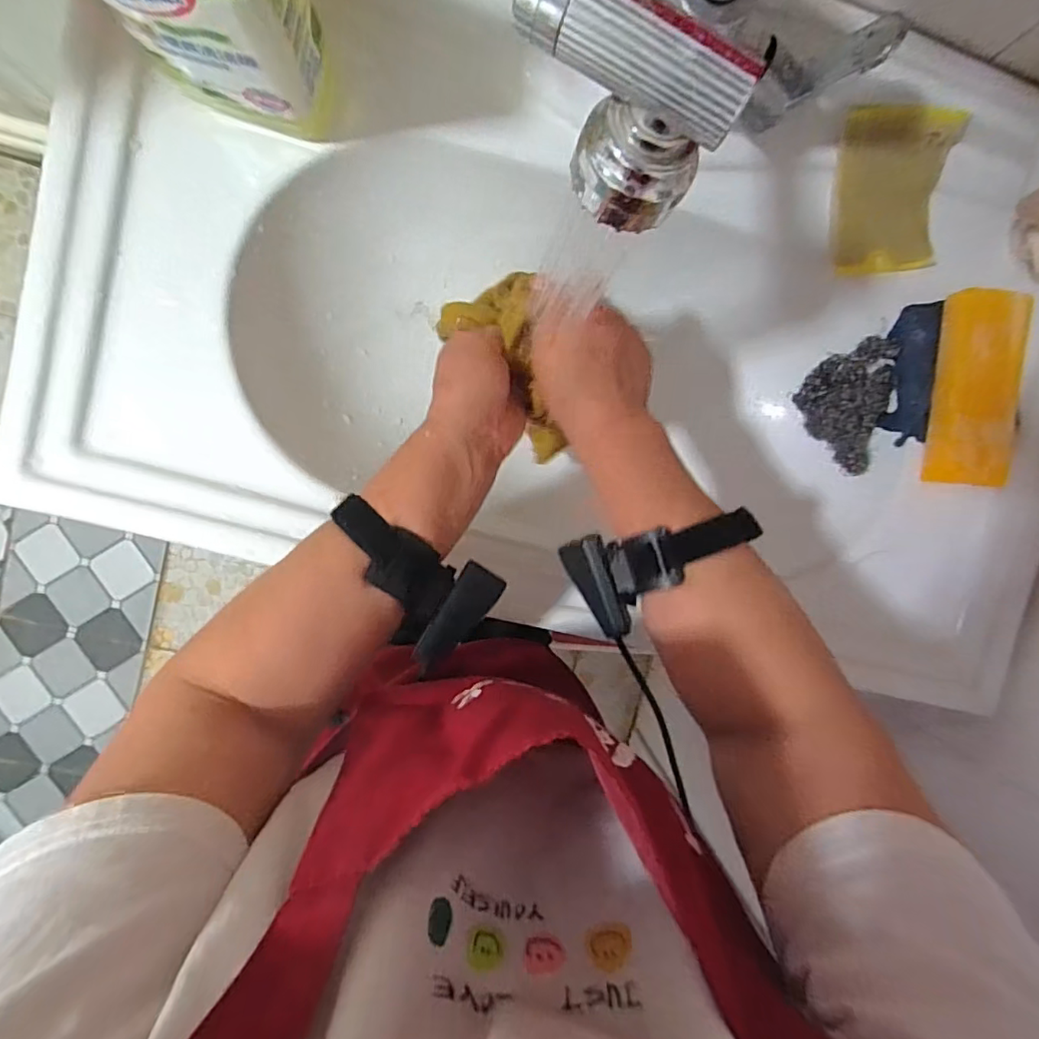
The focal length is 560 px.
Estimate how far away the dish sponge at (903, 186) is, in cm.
42.9
